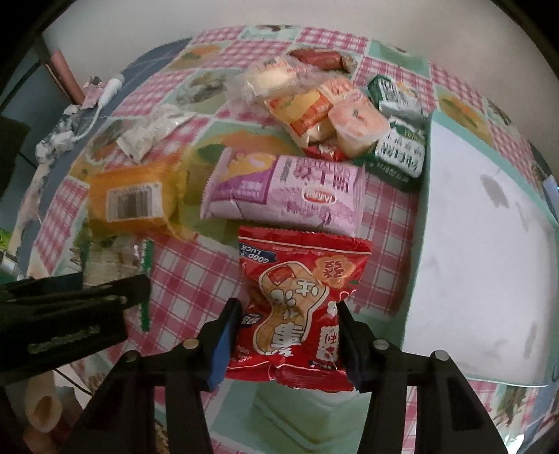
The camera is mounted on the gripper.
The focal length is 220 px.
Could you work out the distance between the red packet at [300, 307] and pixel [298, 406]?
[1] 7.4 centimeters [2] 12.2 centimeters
1
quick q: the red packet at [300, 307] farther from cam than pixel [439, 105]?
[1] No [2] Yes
1
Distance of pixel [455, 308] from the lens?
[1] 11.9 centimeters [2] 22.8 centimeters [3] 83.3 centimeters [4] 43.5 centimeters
1
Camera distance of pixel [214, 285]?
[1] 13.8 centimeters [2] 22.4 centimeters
1
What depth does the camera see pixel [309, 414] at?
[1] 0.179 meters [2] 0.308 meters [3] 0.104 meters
3
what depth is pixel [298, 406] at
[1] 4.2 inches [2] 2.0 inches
1
